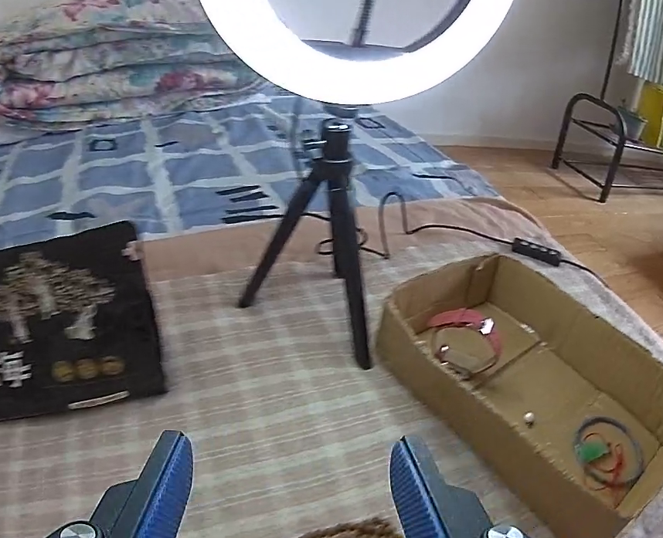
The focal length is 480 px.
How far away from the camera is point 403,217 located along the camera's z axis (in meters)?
0.635

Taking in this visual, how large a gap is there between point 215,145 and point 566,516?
2.683 ft

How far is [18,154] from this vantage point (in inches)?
32.61

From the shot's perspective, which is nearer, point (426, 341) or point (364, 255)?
point (426, 341)

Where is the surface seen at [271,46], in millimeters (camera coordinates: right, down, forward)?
(-33, -137, 267)

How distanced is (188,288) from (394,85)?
281 millimetres

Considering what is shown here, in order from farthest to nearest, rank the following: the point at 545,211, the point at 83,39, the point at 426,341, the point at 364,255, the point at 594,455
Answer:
the point at 545,211 > the point at 83,39 > the point at 364,255 > the point at 426,341 > the point at 594,455

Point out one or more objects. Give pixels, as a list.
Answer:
- ring-light tripod (348,245)

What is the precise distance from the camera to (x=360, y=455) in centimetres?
32.4

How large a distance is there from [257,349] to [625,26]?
1.977m

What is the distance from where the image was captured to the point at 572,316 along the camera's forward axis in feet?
1.345

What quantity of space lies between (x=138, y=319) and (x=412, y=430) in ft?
0.718

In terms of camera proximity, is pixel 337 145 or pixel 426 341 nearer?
pixel 337 145

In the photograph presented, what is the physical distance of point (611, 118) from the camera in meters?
1.878

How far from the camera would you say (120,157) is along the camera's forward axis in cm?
79.2

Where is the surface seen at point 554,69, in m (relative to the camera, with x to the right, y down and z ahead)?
(1.052, -0.952, 1.928)

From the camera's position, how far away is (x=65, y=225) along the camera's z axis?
1.887 ft

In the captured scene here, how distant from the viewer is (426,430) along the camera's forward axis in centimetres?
34.7
